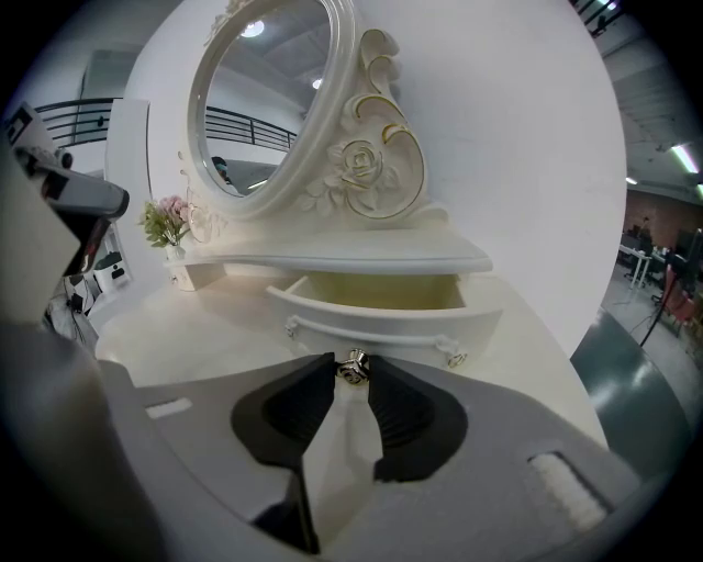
the small metal knob near (352, 372) distance from viewpoint	9.9 centimetres.
